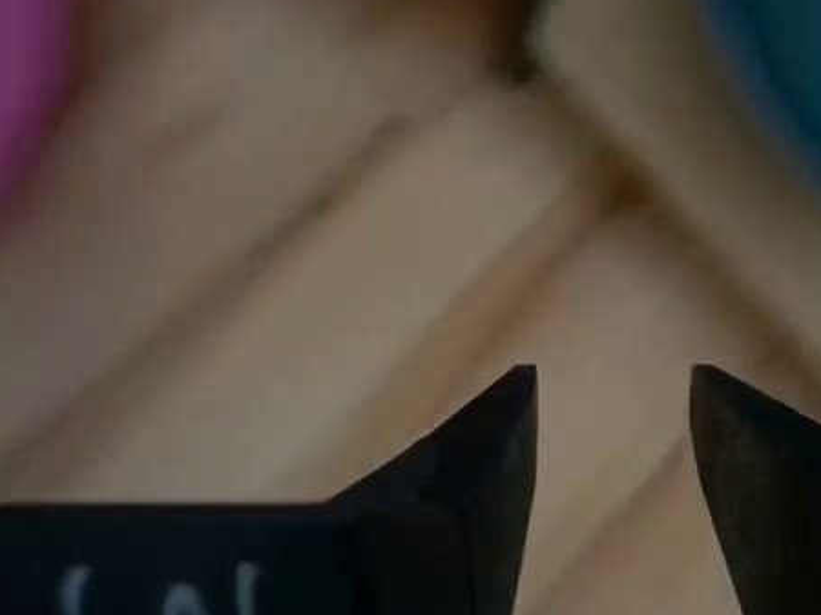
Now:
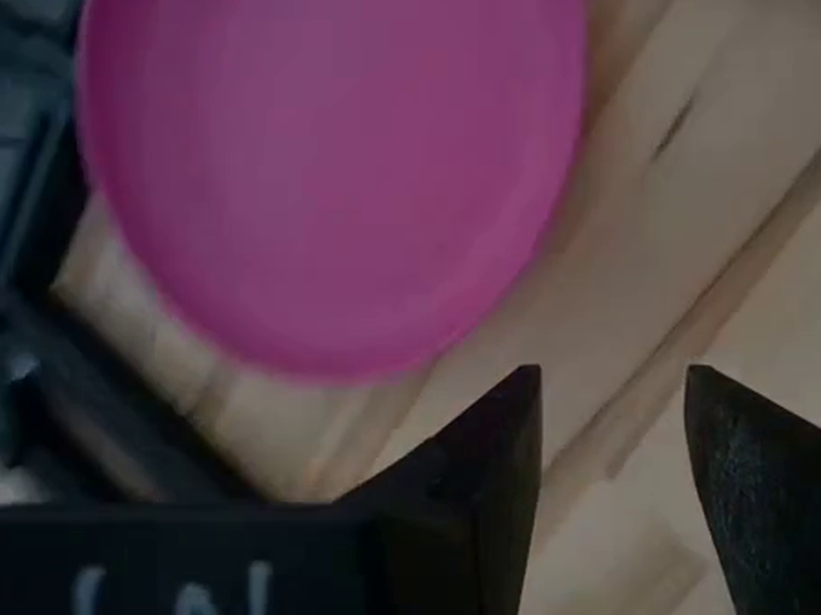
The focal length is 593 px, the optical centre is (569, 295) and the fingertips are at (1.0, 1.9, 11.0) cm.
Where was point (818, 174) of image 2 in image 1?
[322, 205]
